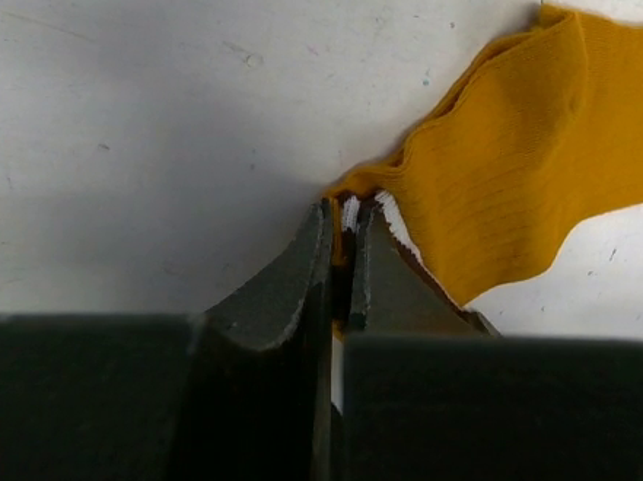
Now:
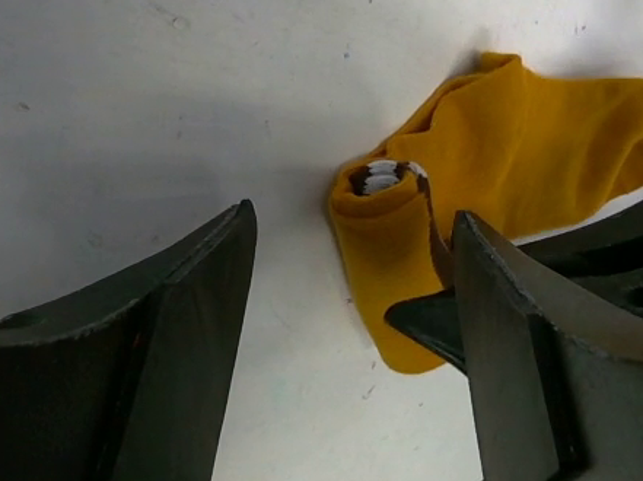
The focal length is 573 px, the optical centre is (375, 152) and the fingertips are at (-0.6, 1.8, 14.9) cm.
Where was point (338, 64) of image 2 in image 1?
[417, 91]
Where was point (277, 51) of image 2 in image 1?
[353, 82]
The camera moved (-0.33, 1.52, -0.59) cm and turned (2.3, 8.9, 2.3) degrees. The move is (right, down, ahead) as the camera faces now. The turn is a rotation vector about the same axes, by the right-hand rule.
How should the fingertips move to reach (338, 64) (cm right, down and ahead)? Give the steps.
Same point in image 1: (417, 91)
Lens distortion: small
Corrected for the turn = (417, 91) rotated by (-2.3, -8.9, -2.3) degrees = (326, 114)
Parallax in y = 114 - 64 = 50 px
Pixels from centre = 114 - 152 = -38 px
Depth = (focal length · move down - pixels from centre · move ahead) / parallax = (573 · 1.52 - (-38) · (-0.59)) / 50 = (870.96 - 22.42) / 50 = 848.54 / 50 = 17.0 cm
Right of the camera = (x - centre x) · depth / focal length = (338 - 375) · 17.0 / 573 = -1.1 cm
Down from the camera = (y - centre y) · depth / focal length = (64 - 152) · 17.0 / 573 = -2.6 cm
Offset = (right, down, depth) - fingertips = (-1.1, -2.6, 17.0) - (-0.6, 1.8, 14.9) = (-0.5, -4.4, 2.1) cm
Would the fingertips close on that exact spot? no
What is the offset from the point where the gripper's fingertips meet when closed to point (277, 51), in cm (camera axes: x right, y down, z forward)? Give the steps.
Same point in image 1: (353, 82)
Lens distortion: small
Corrected for the turn = (353, 82) rotated by (-2.3, -8.9, -2.3) degrees = (260, 107)
Parallax in y = 107 - 51 = 56 px
Pixels from centre = 107 - 152 = -45 px
Depth = (focal length · move down - pixels from centre · move ahead) / parallax = (573 · 1.52 - (-45) · (-0.59)) / 56 = (870.96 - 26.55) / 56 = 844.41 / 56 = 15.1 cm
Right of the camera = (x - centre x) · depth / focal length = (277 - 375) · 15.1 / 573 = -2.6 cm
Down from the camera = (y - centre y) · depth / focal length = (51 - 152) · 15.1 / 573 = -2.7 cm
Offset = (right, down, depth) - fingertips = (-2.6, -2.7, 15.1) - (-0.6, 1.8, 14.9) = (-2.0, -4.5, 0.2) cm
Would the fingertips close on that exact spot? no
